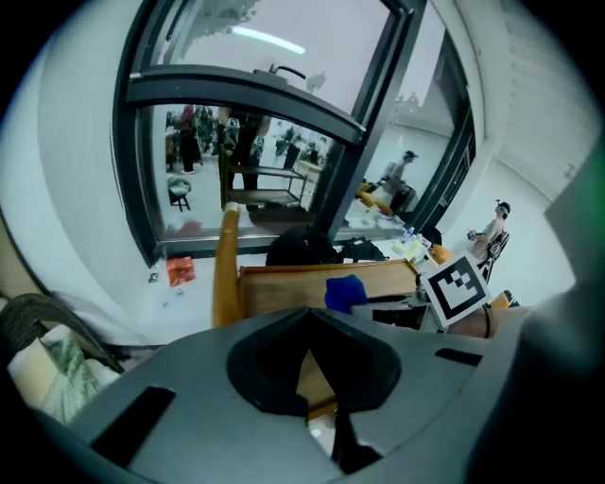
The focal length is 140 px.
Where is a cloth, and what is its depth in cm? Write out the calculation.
Pixel: (345, 291)
Edge pixels: (324, 298), (365, 292)
Size in the image = √((365 − 324)² + (298 − 292)²) = 41 px
Real size ≈ 7.1 cm
Depth = focal length × real size / size in the image = 140 × 7.1 / 41 = 24.2 cm
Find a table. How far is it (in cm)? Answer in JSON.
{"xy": [283, 283], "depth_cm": 31.6}
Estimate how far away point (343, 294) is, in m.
0.224
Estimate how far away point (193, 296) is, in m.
0.439
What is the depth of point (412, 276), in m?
0.494
